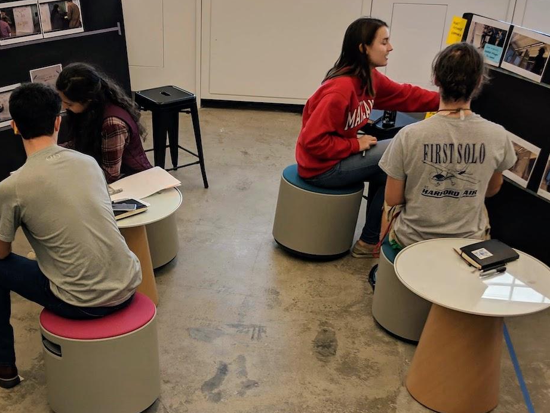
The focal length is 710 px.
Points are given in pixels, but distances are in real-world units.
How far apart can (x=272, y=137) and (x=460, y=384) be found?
11.3 feet

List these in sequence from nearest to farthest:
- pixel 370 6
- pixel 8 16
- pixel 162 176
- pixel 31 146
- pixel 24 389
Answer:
pixel 31 146, pixel 24 389, pixel 162 176, pixel 8 16, pixel 370 6

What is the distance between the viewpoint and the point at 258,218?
469cm

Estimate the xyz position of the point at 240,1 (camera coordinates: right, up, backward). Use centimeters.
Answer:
(-30, 177, -626)

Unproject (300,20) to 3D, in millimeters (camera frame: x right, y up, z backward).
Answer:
(213, 1613, -6303)

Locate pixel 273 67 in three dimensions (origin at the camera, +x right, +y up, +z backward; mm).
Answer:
(-20, 1253, -6507)

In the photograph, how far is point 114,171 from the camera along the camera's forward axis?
3.62 meters

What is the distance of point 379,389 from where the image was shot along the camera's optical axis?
10.5 feet

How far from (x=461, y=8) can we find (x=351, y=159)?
2.92 metres

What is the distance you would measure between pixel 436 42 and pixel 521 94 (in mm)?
2639

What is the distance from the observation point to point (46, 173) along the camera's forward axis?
2.50 metres

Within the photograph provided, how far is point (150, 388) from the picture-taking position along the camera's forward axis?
9.50 feet

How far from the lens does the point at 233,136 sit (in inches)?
239

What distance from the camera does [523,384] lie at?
332 cm

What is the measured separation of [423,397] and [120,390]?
4.29 ft

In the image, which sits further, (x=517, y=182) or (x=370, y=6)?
(x=370, y=6)

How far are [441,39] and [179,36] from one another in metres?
2.30

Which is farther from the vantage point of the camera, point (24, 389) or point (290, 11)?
point (290, 11)

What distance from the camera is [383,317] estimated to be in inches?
142

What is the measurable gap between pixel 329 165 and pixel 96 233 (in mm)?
1687

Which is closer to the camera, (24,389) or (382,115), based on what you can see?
(24,389)

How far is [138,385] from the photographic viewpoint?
2824 mm

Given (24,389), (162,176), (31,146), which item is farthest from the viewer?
(162,176)
